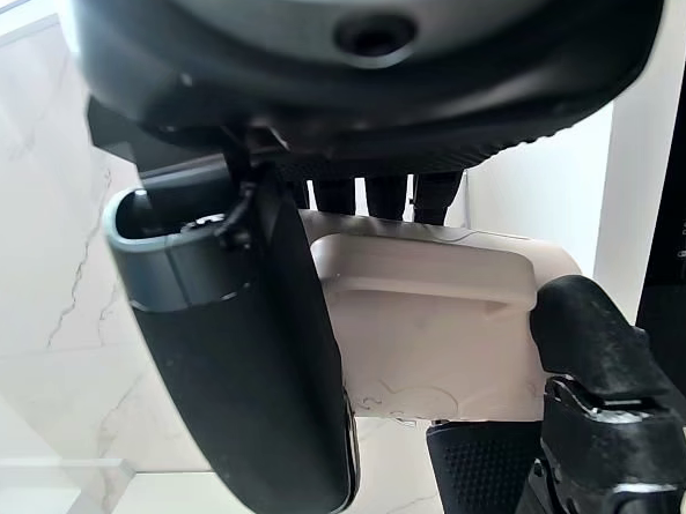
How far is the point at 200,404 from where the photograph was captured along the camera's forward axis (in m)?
0.066

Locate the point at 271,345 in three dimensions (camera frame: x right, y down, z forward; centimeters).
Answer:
(-1.3, 1.7, 6.4)

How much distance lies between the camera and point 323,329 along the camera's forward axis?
0.077 m

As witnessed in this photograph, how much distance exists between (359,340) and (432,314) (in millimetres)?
22

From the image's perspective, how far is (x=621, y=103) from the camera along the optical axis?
22.9 cm

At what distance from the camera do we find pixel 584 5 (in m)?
0.046

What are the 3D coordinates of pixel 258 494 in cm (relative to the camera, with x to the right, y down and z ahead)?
(-1.9, 5.3, 7.6)

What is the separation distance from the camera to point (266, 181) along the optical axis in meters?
0.063

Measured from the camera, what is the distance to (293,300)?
0.066 m

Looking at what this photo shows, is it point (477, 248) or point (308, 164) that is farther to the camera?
point (477, 248)

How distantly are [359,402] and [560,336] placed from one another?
6.2 cm

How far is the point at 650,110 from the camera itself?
22.7 cm

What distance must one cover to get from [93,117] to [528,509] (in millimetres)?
149

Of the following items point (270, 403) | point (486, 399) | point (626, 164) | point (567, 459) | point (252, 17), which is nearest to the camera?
point (252, 17)

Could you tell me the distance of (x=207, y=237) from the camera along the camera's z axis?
55 mm

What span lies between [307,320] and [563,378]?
77 millimetres

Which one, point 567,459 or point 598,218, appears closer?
point 567,459
